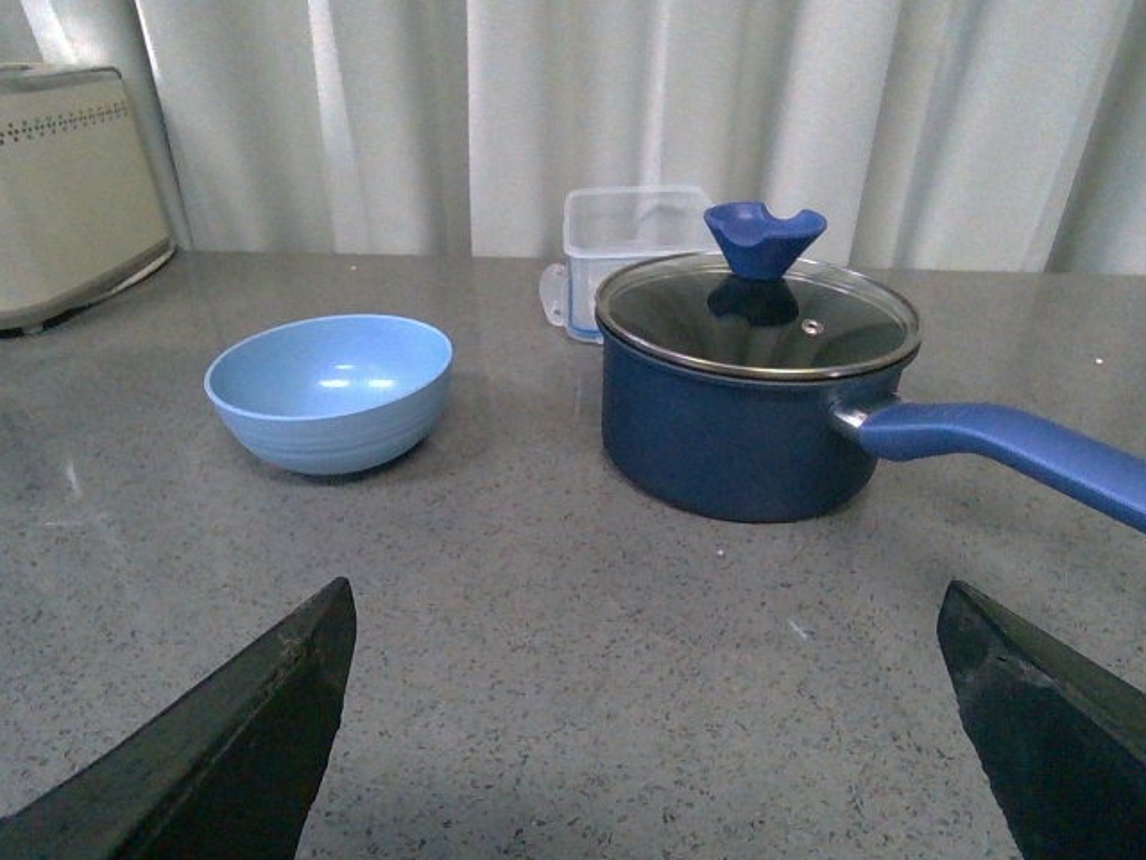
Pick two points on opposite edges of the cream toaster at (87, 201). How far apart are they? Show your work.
Physical size: about 21.0 cm
Endpoints: (87, 68), (87, 303)
Apparent size = 303 - 68 = 235 px
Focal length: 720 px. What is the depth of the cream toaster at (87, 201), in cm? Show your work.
Distance = focal length * physical size / apparent size = 720 * 21.0 / 235 = 64.3 cm
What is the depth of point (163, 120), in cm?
70.2
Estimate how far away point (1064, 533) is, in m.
0.356
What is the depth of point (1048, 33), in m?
0.614
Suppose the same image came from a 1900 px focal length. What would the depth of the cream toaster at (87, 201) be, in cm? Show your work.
Distance = focal length * physical size / apparent size = 1900 * 21.0 / 235 = 169.8 cm
